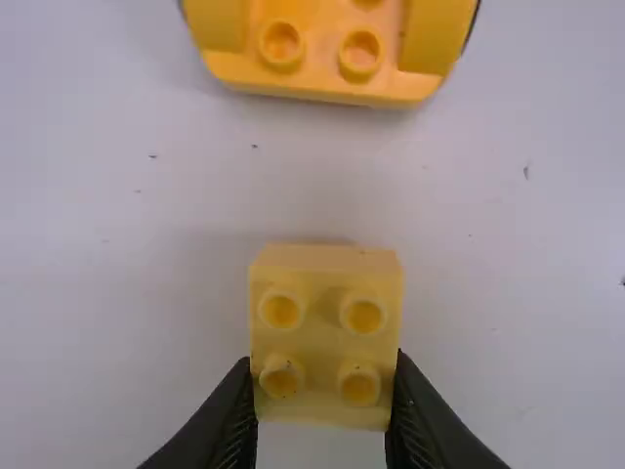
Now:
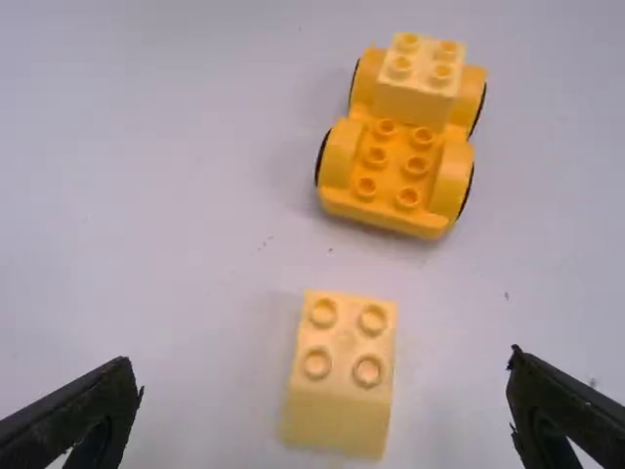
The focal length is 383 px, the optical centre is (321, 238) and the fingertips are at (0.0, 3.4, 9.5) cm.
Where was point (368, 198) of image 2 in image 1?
[291, 67]
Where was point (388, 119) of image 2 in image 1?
out of view
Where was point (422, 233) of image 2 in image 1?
[397, 105]
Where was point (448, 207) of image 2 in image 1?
[440, 53]
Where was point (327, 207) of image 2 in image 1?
[229, 84]
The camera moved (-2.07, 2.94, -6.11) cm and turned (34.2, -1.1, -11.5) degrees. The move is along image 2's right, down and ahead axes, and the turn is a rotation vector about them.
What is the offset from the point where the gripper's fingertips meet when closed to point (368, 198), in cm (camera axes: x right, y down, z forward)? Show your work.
Same point in image 1: (291, 67)
Lens distortion: small
With the camera's turn undone = (291, 67) rotated by (-34.2, 1.1, 11.5) degrees = (310, 303)
Parallax in y = 303 - 198 = 105 px
Pixels from centre = 303 - 238 = 65 px
Depth = (focal length * move down - pixels from centre * move ahead) / parallax = (383 * 2.94 - 65 * (-6.11)) / 105 = (1126.02 - (-397.15)) / 105 = 1523.17 / 105 = 14.5 cm
Right of the camera = (x - centre x) * depth / focal length = (368 - 321) * 14.5 / 383 = 1.8 cm
Down from the camera = (y - centre y) * depth / focal length = (198 - 238) * 14.5 / 383 = -1.5 cm
Offset = (right, down, depth) - fingertips = (1.8, -1.5, 14.5) - (0.0, 3.4, 9.5) = (1.8, -4.9, 5.0) cm
Would closing now pinch that exact spot? no
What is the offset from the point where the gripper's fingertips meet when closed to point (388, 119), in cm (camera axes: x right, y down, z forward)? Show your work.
Same point in image 1: out of view, so can't triangulate
Depth ≈ 16.2 cm
Right of the camera = (x - centre x) * depth / focal length = (388 - 321) * 16.2 / 383 = 2.8 cm
Down from the camera = (y - centre y) * depth / focal length = (119 - 238) * 16.2 / 383 = -5.0 cm
Offset = (right, down, depth) - fingertips = (2.8, -5.0, 16.2) - (0.0, 3.4, 9.5) = (2.8, -8.4, 6.7) cm
Would closing now pinch that exact spot? no
